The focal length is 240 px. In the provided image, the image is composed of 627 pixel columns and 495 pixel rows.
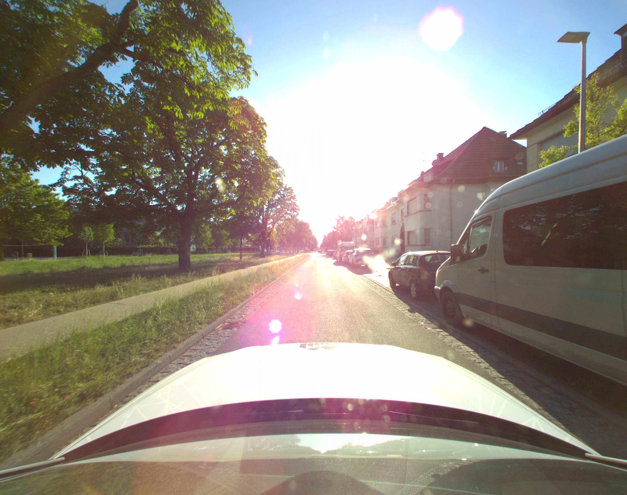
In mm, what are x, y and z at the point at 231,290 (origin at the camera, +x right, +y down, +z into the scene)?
(-2653, 1369, 7956)

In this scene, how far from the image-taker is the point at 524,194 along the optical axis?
3179 millimetres

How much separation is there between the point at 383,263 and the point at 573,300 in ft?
76.9

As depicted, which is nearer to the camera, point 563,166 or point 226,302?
point 563,166

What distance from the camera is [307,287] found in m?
10.1

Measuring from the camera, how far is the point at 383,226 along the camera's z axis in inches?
1429

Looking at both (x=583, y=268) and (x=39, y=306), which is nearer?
(x=583, y=268)

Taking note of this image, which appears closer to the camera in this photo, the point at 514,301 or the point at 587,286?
the point at 587,286

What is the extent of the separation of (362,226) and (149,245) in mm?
49954

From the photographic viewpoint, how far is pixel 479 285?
3.98m

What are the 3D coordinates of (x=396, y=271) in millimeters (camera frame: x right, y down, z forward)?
(3152, 912, 9180)

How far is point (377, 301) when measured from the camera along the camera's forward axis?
7330 mm

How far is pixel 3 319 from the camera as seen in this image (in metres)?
4.84

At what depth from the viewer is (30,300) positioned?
238 inches

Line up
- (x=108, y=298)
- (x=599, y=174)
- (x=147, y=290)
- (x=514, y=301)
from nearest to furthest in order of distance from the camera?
(x=599, y=174), (x=514, y=301), (x=108, y=298), (x=147, y=290)

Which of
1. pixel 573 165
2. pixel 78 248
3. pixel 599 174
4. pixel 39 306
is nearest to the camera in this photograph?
pixel 599 174

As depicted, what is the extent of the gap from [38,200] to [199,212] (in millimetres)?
26831

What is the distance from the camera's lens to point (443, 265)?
5.17 meters

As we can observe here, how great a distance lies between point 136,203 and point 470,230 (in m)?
13.8

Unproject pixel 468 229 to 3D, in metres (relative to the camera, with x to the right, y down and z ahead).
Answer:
(2.77, -0.32, 4.33)

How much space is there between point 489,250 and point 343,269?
15.5 meters

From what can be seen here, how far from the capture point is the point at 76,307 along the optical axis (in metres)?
6.18

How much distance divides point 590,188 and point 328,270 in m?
16.4
